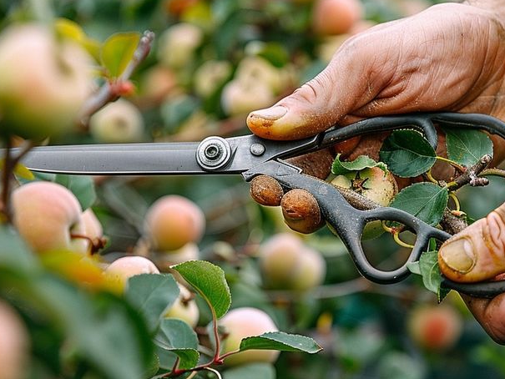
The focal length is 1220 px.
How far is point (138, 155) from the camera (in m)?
0.581
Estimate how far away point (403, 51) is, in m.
0.663
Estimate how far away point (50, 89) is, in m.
0.390
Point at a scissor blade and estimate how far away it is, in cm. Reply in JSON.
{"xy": [115, 159], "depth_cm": 58.2}
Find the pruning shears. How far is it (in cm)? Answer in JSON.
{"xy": [291, 177], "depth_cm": 59.1}
